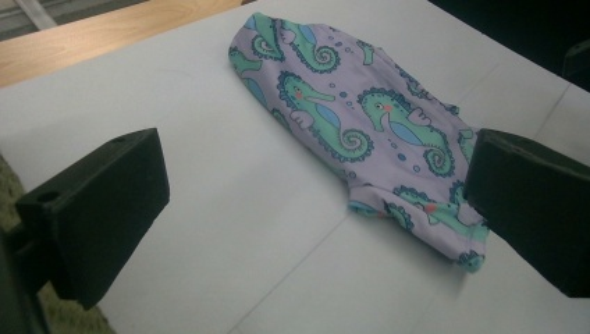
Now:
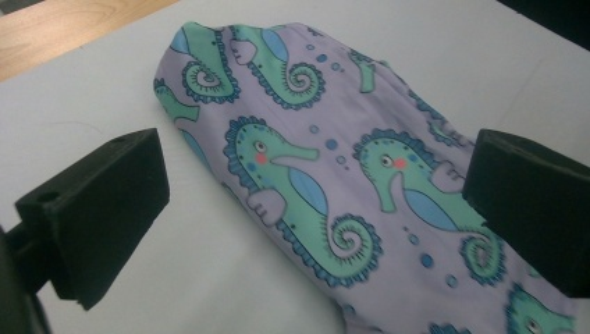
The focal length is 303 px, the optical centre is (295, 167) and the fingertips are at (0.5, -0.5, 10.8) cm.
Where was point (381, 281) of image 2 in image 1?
[372, 162]
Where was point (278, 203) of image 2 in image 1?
[310, 119]
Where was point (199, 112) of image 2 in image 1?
[262, 64]
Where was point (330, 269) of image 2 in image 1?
[341, 153]
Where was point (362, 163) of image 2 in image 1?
[363, 106]
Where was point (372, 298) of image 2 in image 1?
[366, 169]
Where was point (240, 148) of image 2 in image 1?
[286, 86]
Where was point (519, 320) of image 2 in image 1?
[459, 197]
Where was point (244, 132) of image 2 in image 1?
[288, 79]
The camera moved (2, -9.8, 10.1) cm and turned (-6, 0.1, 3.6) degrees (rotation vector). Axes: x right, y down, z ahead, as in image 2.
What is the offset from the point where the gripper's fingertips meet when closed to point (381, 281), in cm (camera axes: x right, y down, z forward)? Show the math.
Same point in image 1: (372, 162)
Lens distortion: small
Without the rotation = (372, 162) rotated by (6, -0.1, -3.6) degrees = (371, 125)
Shift in y = 125 - 281 = -156 px
Pixels from centre = 125 - 167 = -42 px
Depth = (focal length × move down - pixels from centre × move ahead) / shift = (303 × (-9.8) - (-42) × 10.1) / (-156) = (-2969.4 - (-424.2)) / (-156) = -2545.2 / (-156) = 16.3 cm
Right of the camera = (x - centre x) × depth / focal length = (381 - 295) × 16.3 / 303 = 4.6 cm
Down from the camera = (y - centre y) × depth / focal length = (281 - 167) × 16.3 / 303 = 6.1 cm
Offset = (right, down, depth) - fingertips = (4.6, 6.1, 16.3) - (0.5, -0.5, 10.8) = (4.1, 6.6, 5.5) cm
Is that point where the fingertips would close? no
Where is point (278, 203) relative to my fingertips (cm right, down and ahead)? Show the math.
Same point in image 1: (310, 119)
Lens distortion: small
Without the rotation = (310, 119) rotated by (6, -0.1, -3.6) degrees = (306, 85)
Shift in y = 85 - 203 = -118 px
Pixels from centre = 85 - 167 = -82 px
Depth = (focal length × move down - pixels from centre × move ahead) / shift = (303 × (-9.8) - (-82) × 10.1) / (-118) = (-2969.4 - (-828.2)) / (-118) = -2141.2 / (-118) = 18.1 cm
Right of the camera = (x - centre x) × depth / focal length = (278 - 295) × 18.1 / 303 = -1.0 cm
Down from the camera = (y - centre y) × depth / focal length = (203 - 167) × 18.1 / 303 = 2.2 cm
Offset = (right, down, depth) - fingertips = (-1.0, 2.2, 18.1) - (0.5, -0.5, 10.8) = (-1.5, 2.7, 7.3) cm
Is that point where the fingertips would close? no
